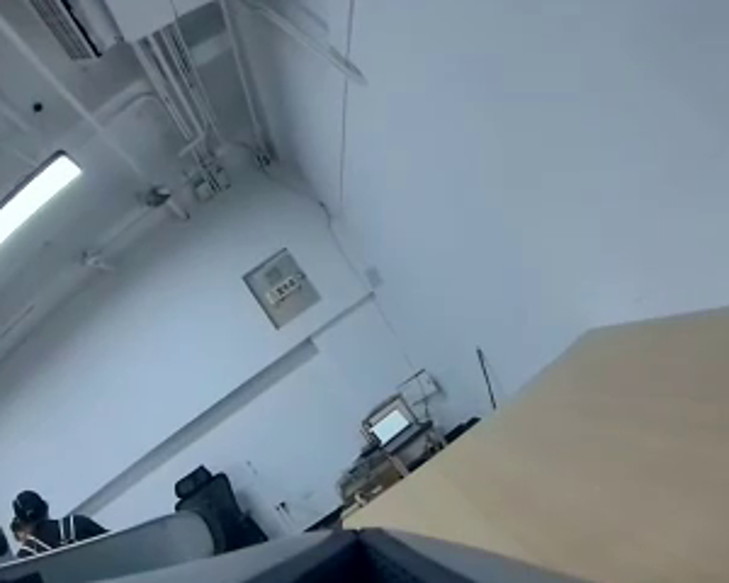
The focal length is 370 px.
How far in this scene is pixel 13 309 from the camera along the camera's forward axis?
2617 mm

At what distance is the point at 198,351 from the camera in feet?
10.382

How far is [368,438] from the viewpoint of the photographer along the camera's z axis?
293.0cm

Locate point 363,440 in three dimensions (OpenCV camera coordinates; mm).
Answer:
(-6, 1370, 3167)

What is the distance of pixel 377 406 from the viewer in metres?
3.118

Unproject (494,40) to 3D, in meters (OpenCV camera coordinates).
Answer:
(0.326, -0.649, 0.844)

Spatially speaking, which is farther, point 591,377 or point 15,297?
point 15,297

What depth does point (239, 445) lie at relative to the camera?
3051mm

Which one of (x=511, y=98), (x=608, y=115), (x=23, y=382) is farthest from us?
(x=23, y=382)

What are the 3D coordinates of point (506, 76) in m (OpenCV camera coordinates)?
(0.367, -0.573, 0.890)

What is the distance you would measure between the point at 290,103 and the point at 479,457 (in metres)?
2.466

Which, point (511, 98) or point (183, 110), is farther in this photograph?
point (183, 110)

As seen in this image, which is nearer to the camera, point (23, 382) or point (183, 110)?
point (183, 110)

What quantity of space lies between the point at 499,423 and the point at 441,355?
2009 millimetres

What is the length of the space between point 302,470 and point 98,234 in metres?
2.854

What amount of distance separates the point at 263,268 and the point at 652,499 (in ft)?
10.883

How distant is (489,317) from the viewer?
179.8 centimetres

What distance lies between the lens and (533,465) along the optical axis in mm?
636

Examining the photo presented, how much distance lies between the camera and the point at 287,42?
1.846 metres

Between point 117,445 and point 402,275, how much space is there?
3098 millimetres

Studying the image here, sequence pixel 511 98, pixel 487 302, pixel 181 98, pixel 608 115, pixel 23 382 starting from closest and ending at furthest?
pixel 608 115 < pixel 511 98 < pixel 487 302 < pixel 181 98 < pixel 23 382

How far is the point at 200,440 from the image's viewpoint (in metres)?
3.016

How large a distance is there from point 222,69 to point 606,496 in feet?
9.927
